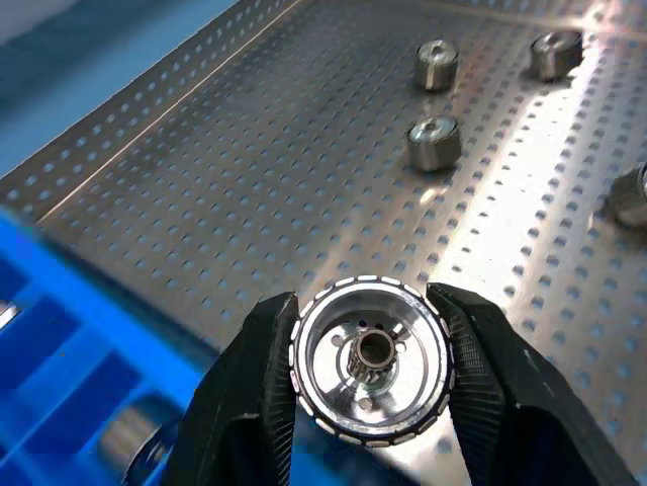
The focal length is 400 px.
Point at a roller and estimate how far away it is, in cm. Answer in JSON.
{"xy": [371, 358], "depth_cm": 9.3}
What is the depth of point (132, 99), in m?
0.340
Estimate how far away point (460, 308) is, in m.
0.088
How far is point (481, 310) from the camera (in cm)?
8.4
